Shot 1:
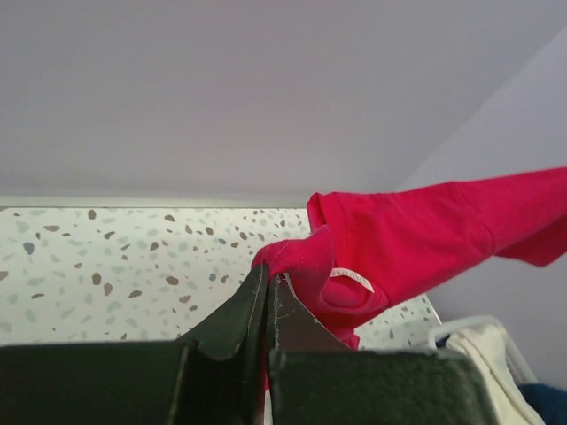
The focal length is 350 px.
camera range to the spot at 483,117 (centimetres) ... 81
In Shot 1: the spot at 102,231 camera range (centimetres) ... 57
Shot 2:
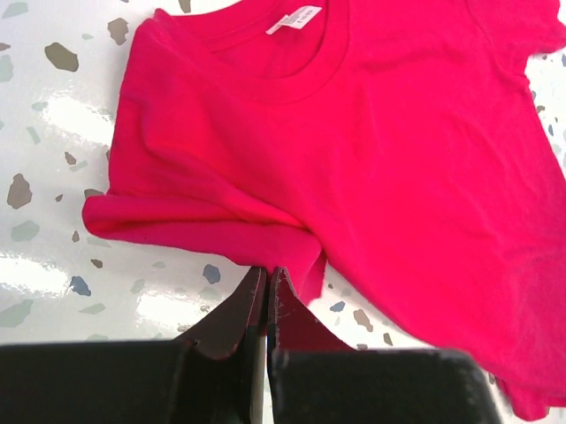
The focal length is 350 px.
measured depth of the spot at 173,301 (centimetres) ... 25
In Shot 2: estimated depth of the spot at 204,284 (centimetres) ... 26
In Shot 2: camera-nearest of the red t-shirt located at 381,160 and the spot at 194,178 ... spot at 194,178
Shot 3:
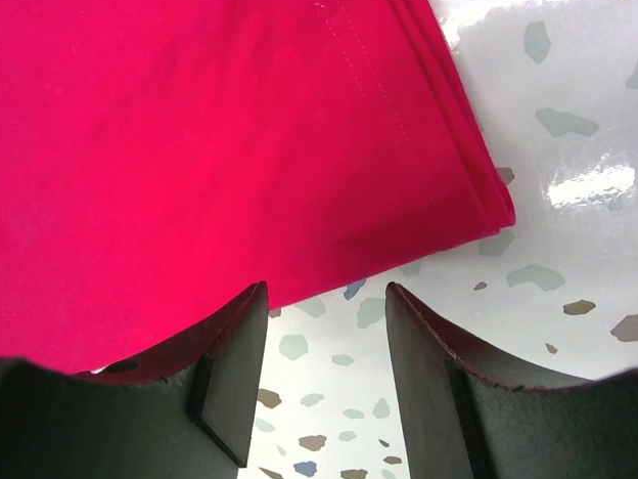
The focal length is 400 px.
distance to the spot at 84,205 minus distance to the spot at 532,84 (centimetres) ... 10
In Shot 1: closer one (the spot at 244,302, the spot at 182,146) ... spot at 244,302
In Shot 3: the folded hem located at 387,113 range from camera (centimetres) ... 14
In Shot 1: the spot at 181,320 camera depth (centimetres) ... 54
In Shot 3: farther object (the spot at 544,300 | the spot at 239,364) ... spot at 544,300
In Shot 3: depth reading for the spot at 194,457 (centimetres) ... 7
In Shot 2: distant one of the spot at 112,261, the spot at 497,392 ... spot at 497,392
